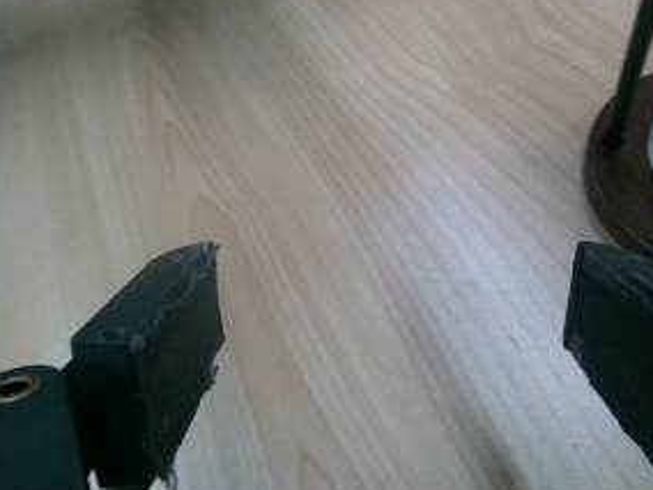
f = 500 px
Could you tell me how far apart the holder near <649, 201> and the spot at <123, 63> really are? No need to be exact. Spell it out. two hundred ninety-one millimetres
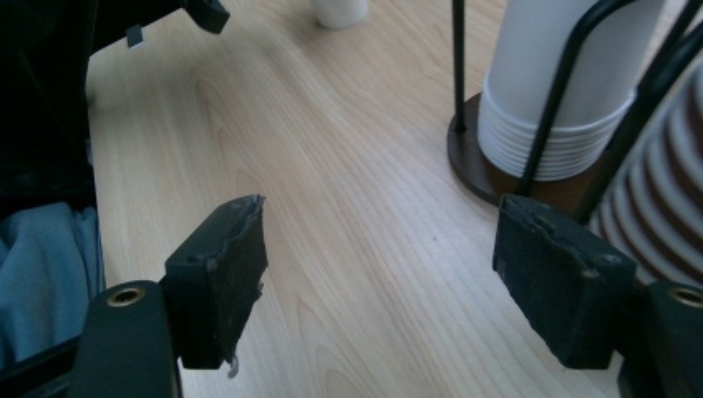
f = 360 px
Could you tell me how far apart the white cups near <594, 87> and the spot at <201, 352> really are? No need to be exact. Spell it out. one hundred eighty-eight millimetres
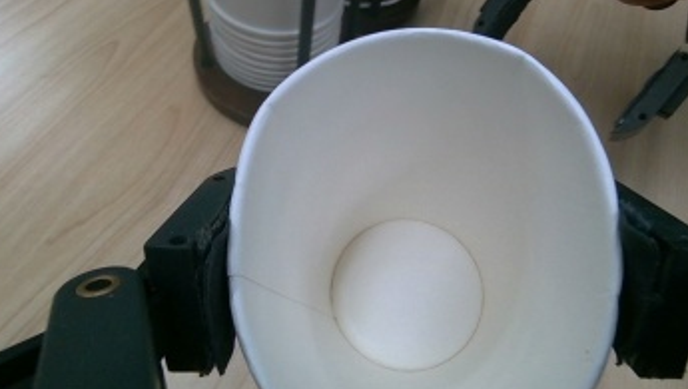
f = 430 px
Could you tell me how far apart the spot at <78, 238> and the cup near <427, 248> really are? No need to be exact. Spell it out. one hundred seventy-eight millimetres
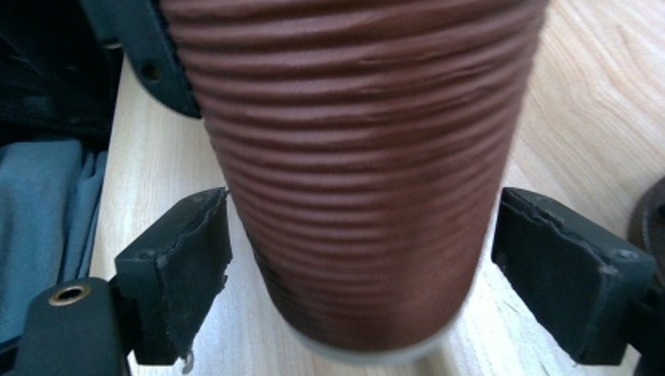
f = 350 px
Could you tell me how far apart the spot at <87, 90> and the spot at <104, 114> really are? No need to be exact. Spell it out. thirty millimetres
